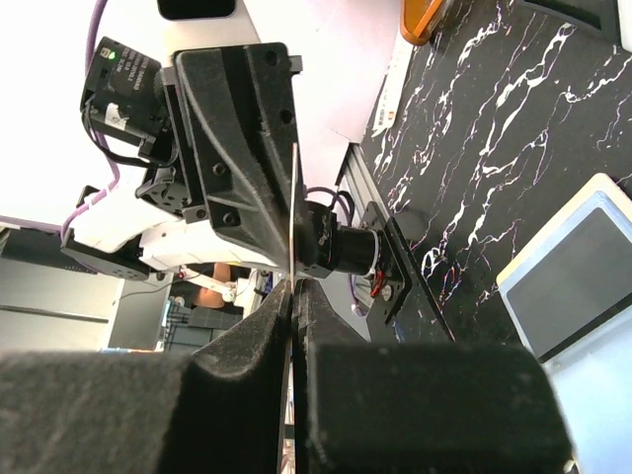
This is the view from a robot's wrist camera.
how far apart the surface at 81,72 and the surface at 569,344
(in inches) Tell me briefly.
Best guess: 28.4 inches.
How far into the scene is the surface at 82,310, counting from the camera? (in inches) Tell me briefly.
It's 134.1 inches away.
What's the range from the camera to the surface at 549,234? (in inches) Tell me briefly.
Around 9.7 inches.
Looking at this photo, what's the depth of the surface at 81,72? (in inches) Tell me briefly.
That's 23.8 inches.
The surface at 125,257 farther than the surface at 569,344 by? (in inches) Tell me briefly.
The surface at 125,257 is 11.4 inches farther back.
